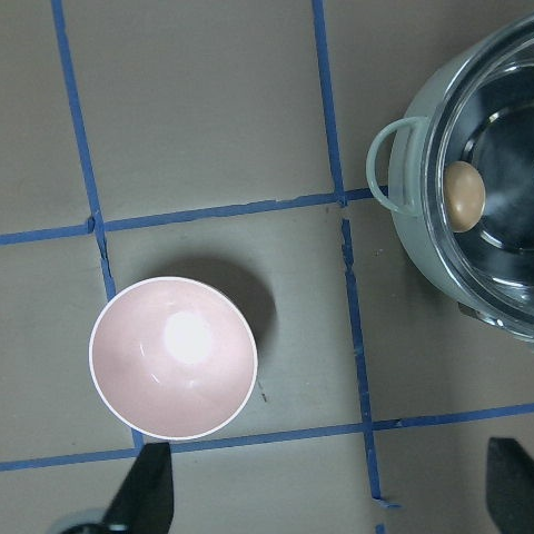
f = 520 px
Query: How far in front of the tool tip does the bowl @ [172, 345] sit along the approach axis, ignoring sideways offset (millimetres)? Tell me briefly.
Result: The bowl @ [172, 345]: 352 millimeters.
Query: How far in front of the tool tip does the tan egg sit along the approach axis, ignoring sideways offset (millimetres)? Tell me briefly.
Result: The tan egg: 272 millimeters.
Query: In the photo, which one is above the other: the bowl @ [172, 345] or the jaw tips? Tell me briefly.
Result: The bowl @ [172, 345] appears above the jaw tips in the photo.
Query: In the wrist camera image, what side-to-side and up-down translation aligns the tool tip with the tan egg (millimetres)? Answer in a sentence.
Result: Correction is 131 millimeters to the right and 93 millimeters up.
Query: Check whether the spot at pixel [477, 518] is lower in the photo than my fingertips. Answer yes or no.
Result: Yes.
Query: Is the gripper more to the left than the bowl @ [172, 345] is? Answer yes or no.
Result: no
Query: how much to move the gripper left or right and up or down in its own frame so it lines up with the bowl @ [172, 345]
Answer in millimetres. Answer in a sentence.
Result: In the gripper's own frame, pointing the fingers straight at the bowl @ [172, 345] calls for a shift of 128 millimeters to the left and 60 millimeters down.
